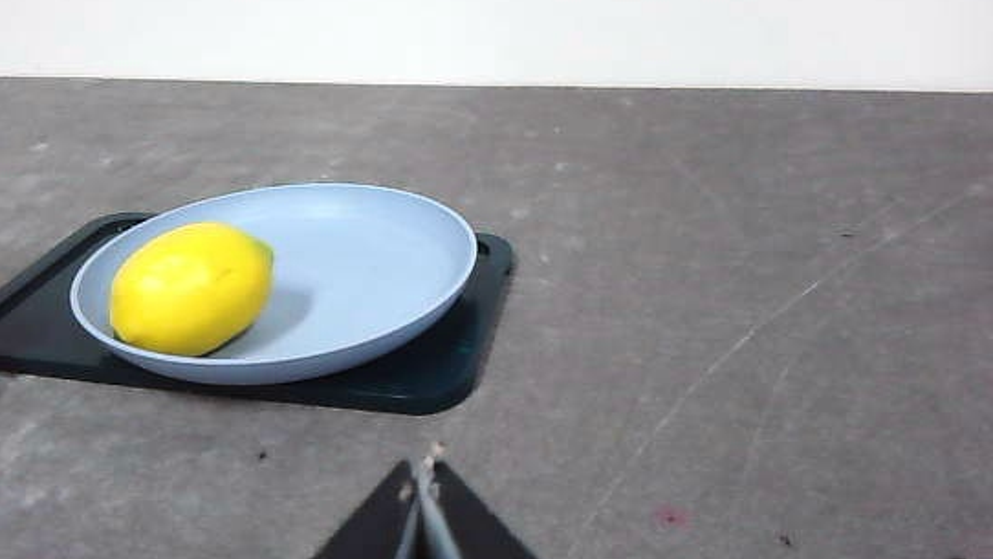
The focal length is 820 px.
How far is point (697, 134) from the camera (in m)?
0.621
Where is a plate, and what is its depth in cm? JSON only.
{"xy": [376, 261], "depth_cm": 45.0}
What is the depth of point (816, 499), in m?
0.296
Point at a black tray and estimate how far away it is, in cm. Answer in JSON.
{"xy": [22, 332], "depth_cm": 41.7}
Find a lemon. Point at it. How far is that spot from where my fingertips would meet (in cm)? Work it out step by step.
Where the fingertips would meet: pixel (428, 520), depth: about 12.3 cm
Lemon: pixel (196, 283), depth: about 35.3 cm
Forward = object depth - fingertip depth = 35.3 - 12.3 = 23.0 cm
Right of the fingertips: about -9.7 cm
Down from the fingertips: about -4.6 cm
Straight-line distance = sqrt(forward^2 + right^2 + down^2) = sqrt(23.0^2 + (-9.7)^2 + (-4.6)^2) = 25.4 cm
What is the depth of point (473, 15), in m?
0.735
